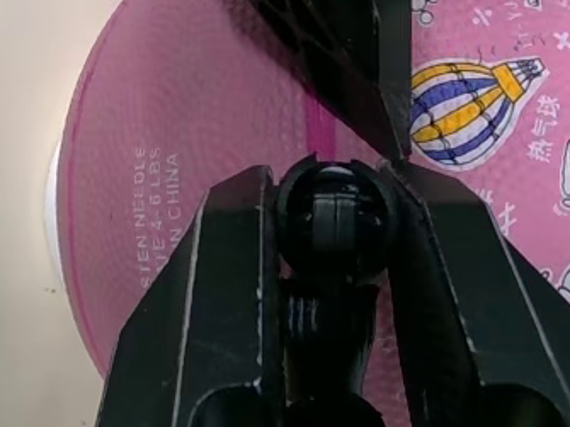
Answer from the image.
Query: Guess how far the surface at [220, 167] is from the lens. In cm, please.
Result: 12.2 cm.
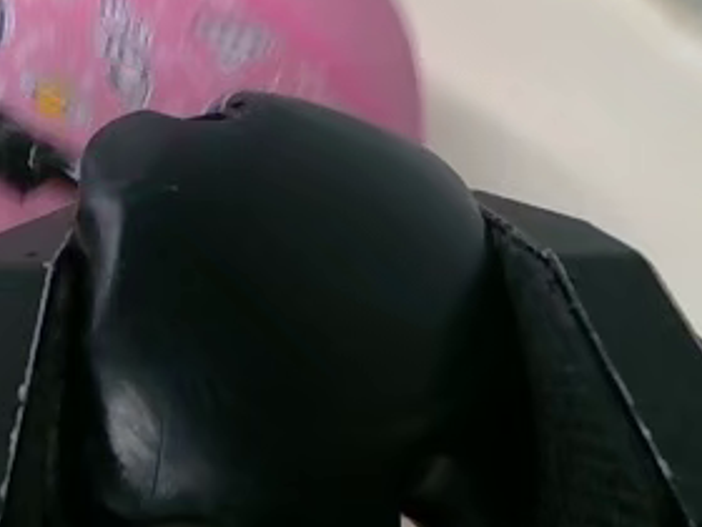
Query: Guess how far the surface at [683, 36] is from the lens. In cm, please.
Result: 54.3 cm.
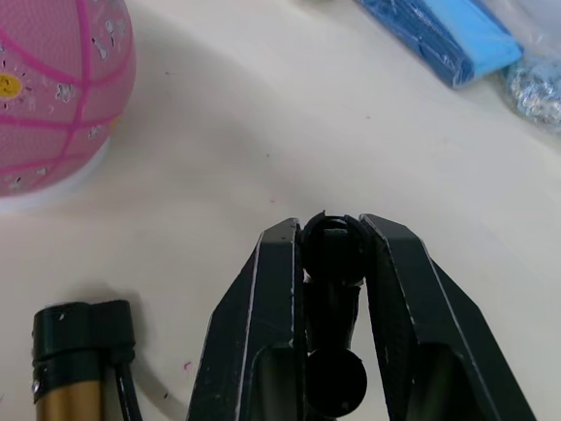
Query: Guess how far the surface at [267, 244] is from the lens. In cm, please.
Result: 8.3 cm.
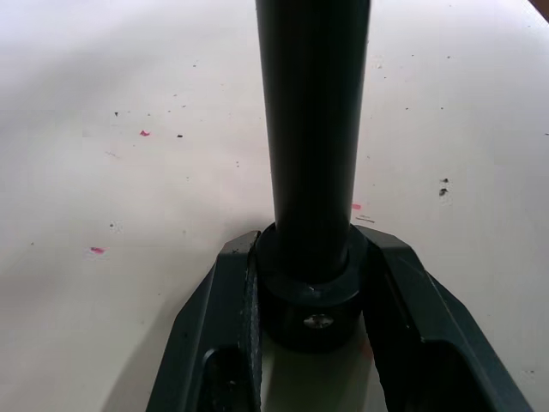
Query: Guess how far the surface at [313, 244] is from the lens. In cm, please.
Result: 7.0 cm.
